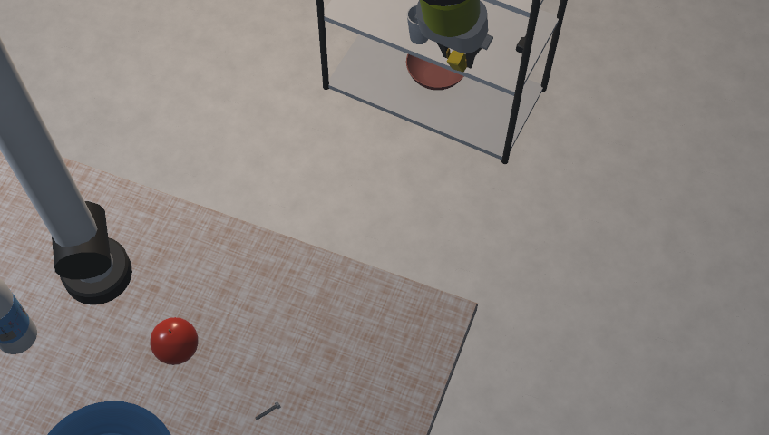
<question>which is nearer, the cube at x=457, y=61 or the surface at x=69, y=150</question>
<answer>cube at x=457, y=61</answer>
<question>How far is the surface at x=552, y=333 from where the picture was taken, in feet? Digits only.</question>
<answer>8.1</answer>
<question>What is the true 3D distance from the surface at x=552, y=333 to the surface at x=47, y=113, in feet? Digits only.</question>
<answer>4.8</answer>
<question>How far from the camera would you say the surface at x=75, y=94 is, in feet? Digits only.</question>
<answer>9.2</answer>
<question>Is the distance from the camera to the surface at x=521, y=140 greater than the distance to the surface at x=64, y=260?</question>
<answer>Yes</answer>
